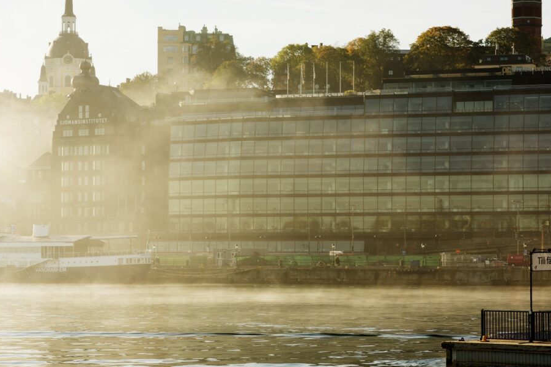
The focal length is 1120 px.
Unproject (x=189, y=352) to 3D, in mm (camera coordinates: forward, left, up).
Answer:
(64612, 4958, -9748)

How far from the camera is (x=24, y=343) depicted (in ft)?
232

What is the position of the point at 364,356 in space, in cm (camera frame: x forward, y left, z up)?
(6124, -485, -947)

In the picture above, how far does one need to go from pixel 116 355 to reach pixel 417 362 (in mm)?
17237

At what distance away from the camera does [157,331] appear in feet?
261

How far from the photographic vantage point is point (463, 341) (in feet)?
177

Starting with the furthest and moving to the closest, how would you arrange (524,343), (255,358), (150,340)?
(150,340) → (255,358) → (524,343)

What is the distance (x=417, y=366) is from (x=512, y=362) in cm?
565

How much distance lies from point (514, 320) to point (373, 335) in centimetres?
1426

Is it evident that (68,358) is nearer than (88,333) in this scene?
Yes

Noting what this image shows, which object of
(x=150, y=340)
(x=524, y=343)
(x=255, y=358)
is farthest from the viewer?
(x=150, y=340)

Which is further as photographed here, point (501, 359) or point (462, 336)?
point (462, 336)

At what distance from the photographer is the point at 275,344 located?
227ft

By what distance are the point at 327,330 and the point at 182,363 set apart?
21711 mm

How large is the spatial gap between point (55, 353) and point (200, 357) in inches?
355

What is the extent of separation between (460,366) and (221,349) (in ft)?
57.3

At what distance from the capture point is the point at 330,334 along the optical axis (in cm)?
7474

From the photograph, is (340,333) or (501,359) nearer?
(501,359)

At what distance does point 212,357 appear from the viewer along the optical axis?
61.8 m

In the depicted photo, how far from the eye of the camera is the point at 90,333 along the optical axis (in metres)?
78.7

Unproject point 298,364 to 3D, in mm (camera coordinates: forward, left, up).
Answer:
(57475, -1193, -9317)

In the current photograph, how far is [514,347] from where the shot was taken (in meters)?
51.5

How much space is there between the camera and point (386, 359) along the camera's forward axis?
59372 millimetres
